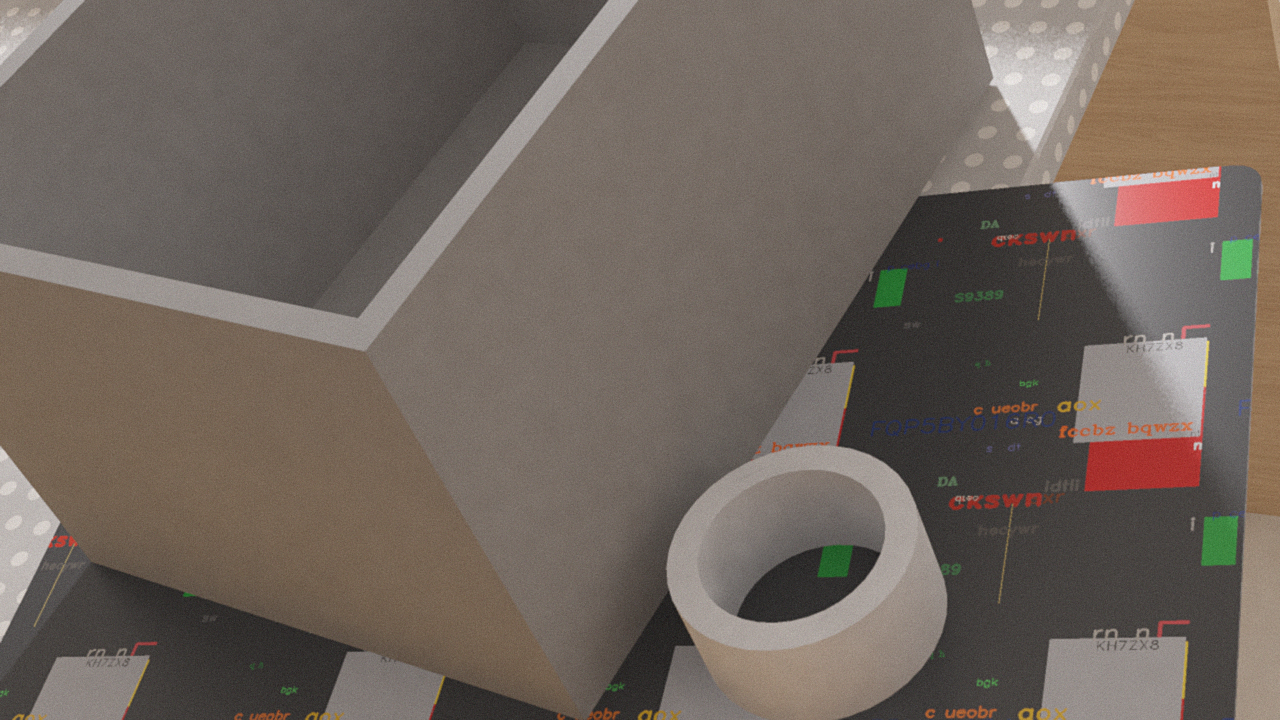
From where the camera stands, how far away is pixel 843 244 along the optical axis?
100.1cm

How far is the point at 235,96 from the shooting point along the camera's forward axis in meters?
1.074

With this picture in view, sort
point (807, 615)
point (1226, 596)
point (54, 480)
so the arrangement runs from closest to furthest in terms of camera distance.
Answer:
point (1226, 596) → point (807, 615) → point (54, 480)

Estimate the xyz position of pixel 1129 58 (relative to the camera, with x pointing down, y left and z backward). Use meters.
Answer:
(-0.190, -0.309, -1.394)

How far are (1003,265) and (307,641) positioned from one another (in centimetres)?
35.4

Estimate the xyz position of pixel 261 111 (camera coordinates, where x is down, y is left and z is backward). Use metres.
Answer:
(-0.123, 0.187, -1.089)

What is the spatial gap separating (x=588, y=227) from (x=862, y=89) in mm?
204

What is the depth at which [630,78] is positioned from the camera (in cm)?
84.8

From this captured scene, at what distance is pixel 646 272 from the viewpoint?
0.878 metres

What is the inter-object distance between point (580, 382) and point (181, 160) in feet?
0.974

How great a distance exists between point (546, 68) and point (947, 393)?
36.9cm

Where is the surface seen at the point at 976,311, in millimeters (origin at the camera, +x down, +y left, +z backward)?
(-22, -150, -984)

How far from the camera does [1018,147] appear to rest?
1.056 m

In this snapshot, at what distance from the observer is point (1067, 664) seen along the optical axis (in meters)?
0.837

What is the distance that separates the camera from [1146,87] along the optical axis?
140.6 centimetres

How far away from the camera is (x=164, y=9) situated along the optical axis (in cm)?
102.8

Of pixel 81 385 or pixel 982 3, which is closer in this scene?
pixel 81 385

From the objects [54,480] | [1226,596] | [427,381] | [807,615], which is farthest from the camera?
[54,480]

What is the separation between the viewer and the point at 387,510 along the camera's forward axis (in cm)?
84.0

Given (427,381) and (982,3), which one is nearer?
(427,381)

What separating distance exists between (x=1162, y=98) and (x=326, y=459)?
0.758 metres

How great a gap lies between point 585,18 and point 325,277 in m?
0.204
